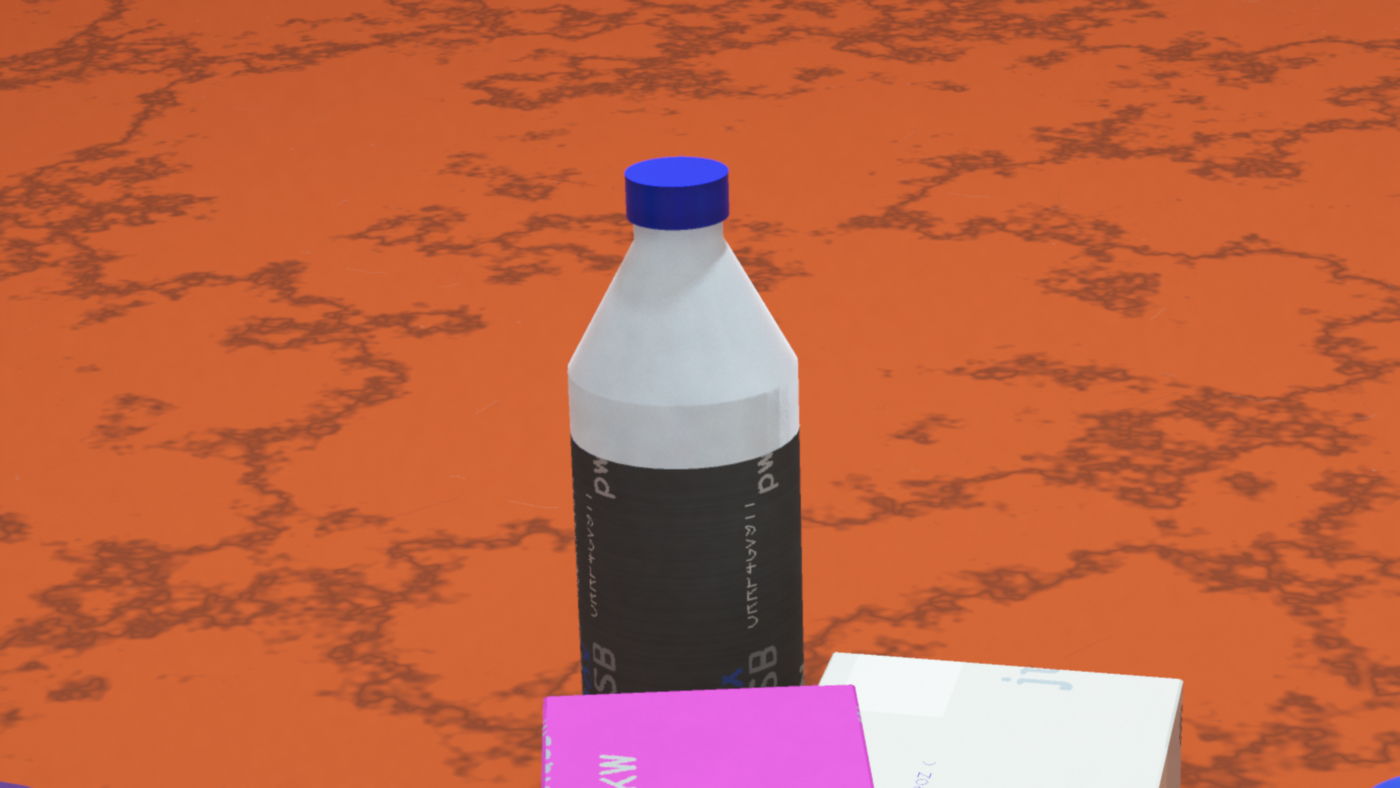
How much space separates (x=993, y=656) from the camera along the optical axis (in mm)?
1058

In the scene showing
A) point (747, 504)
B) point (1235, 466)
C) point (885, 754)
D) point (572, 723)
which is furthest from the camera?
point (1235, 466)

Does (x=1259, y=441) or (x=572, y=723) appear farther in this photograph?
(x=1259, y=441)

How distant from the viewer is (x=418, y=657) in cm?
107.0

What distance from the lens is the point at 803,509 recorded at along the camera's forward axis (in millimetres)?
1181

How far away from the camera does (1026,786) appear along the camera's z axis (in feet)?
2.737

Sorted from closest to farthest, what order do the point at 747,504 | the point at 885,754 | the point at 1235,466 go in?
the point at 885,754
the point at 747,504
the point at 1235,466

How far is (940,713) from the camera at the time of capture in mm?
876

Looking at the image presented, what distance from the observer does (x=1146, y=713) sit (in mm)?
872

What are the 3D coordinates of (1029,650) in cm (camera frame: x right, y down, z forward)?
(11.0, 8.6, 106.2)

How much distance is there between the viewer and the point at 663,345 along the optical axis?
90.7 cm

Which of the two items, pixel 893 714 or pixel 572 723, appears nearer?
pixel 572 723

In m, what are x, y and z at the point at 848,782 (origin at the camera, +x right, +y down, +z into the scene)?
(0.029, 0.077, 0.629)

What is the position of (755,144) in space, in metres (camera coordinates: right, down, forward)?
(0.029, -0.128, 1.636)

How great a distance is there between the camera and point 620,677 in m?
0.942

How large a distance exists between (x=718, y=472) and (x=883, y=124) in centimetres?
77.4

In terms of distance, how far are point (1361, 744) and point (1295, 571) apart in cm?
13.3

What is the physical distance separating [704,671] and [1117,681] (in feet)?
0.405

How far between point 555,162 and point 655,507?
2.355 feet

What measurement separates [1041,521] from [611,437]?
0.293 m

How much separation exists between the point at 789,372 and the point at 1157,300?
1.636 ft

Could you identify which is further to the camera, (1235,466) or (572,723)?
(1235,466)

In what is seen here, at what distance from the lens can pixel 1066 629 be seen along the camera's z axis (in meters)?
1.077
